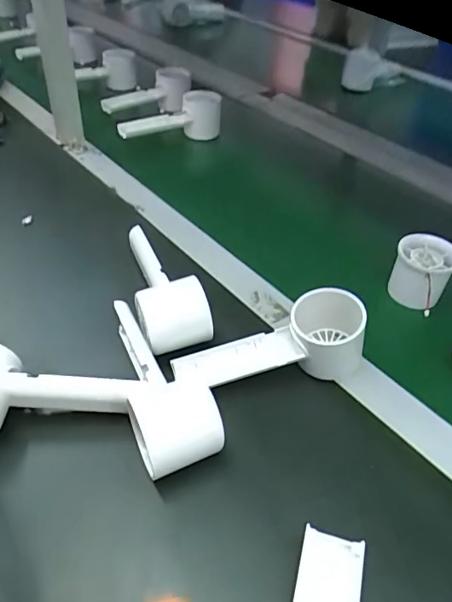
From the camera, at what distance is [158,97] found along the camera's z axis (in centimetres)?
75.1

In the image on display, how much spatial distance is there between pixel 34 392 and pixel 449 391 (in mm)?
393

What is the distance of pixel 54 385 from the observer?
34.2 centimetres

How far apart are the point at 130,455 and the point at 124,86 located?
2.187 feet

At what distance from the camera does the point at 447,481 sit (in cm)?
33.5

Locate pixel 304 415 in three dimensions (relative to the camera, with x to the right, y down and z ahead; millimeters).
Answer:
(60, 87, 364)

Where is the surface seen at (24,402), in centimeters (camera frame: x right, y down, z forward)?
(-14.6, 7.4, 34.6)

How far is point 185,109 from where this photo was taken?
68.8 cm

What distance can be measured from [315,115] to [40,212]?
50.4 centimetres

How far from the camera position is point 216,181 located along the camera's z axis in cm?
82.5

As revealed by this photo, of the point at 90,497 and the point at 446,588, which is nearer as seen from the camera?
the point at 446,588

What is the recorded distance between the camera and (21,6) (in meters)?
0.950

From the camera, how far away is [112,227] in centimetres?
54.3

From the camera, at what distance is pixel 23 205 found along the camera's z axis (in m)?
0.567

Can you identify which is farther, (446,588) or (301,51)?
(301,51)

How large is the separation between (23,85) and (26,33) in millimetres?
180

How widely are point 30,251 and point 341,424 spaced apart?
1.255ft

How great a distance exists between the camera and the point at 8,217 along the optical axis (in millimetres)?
546

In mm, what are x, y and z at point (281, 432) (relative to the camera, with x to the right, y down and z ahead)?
(41, 98, 355)

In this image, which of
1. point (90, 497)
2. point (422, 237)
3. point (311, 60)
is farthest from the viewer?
point (311, 60)

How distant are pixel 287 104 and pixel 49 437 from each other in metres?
0.676

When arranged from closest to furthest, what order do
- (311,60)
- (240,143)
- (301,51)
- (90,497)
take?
(90,497)
(240,143)
(311,60)
(301,51)

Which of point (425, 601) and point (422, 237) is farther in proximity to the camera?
point (422, 237)
